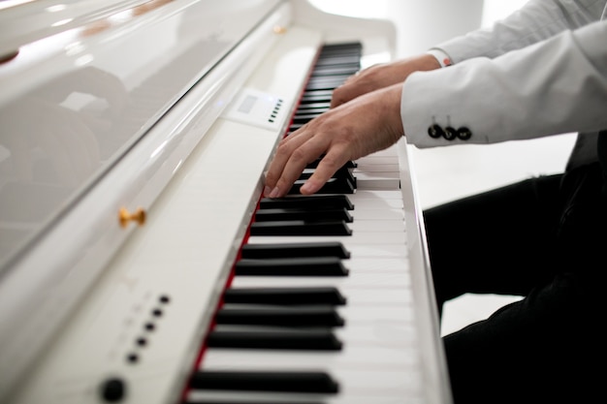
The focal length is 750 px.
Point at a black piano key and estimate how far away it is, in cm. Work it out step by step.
Position in the image: (264, 381)
Edge pixels: (190, 379), (337, 385)
Apparent size = sqrt((337 - 190)^2 + (385 - 379)^2) = 147 px
True size: about 9.7 cm
Depth = focal length * true size / apparent size = 750 * 9.7 / 147 = 49.5 cm
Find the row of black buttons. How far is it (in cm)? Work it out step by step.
Position in the image: (449, 132)
Edge pixels: (428, 131), (471, 134)
Apparent size = sqrt((471 - 428)^2 + (134 - 131)^2) = 43 px
True size: about 3.8 cm
Depth = focal length * true size / apparent size = 750 * 3.8 / 43 = 66.3 cm
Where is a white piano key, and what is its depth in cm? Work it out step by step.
Position in the image: (310, 359)
Edge pixels: (202, 361), (419, 357)
Apparent size = sqrt((419 - 202)^2 + (361 - 357)^2) = 217 px
True size: about 14.8 cm
Depth = focal length * true size / apparent size = 750 * 14.8 / 217 = 51.2 cm
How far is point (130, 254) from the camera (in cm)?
57.5
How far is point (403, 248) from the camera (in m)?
0.612
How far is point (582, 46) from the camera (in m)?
0.612
